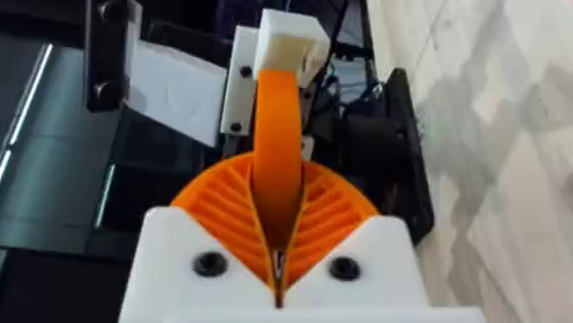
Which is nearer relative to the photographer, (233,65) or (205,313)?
(205,313)

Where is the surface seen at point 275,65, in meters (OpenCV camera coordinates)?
(-0.006, -0.052, 0.247)

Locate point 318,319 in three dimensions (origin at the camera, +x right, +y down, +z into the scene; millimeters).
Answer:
(7, 37, 111)

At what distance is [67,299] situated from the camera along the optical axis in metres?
1.656

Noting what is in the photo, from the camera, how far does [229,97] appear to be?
30.0 centimetres

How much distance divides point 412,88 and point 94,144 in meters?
2.905

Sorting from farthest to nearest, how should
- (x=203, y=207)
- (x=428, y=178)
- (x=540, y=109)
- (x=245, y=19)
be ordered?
(x=245, y=19) → (x=428, y=178) → (x=540, y=109) → (x=203, y=207)

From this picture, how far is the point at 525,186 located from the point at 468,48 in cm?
14.3

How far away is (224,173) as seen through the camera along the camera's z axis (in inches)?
6.92

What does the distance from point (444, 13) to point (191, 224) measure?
0.382m

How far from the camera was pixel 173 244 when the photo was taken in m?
0.144

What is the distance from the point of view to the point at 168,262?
137 millimetres

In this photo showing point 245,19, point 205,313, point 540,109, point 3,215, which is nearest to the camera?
point 205,313

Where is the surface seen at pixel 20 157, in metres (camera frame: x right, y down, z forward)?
(-1.678, -0.028, 2.866)

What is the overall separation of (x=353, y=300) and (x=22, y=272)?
73.42 inches

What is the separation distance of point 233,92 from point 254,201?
5.53 inches

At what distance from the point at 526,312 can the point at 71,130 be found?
317.5 centimetres

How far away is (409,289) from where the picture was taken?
13.3 cm

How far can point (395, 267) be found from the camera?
0.141 m

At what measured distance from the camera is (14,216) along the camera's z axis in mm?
2712

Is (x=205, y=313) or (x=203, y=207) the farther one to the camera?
(x=203, y=207)

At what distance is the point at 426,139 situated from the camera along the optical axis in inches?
17.77
